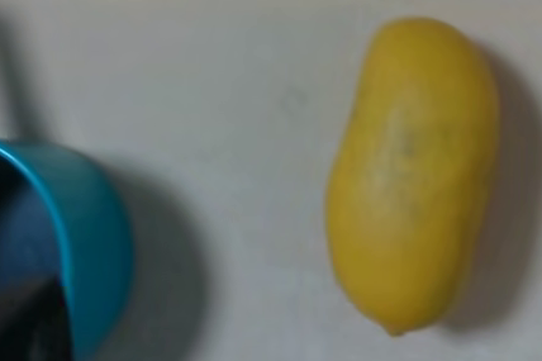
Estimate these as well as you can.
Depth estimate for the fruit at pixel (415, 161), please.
27.2 centimetres

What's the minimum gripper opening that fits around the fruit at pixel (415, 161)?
5.7 centimetres

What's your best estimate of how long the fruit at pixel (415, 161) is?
11.2 centimetres

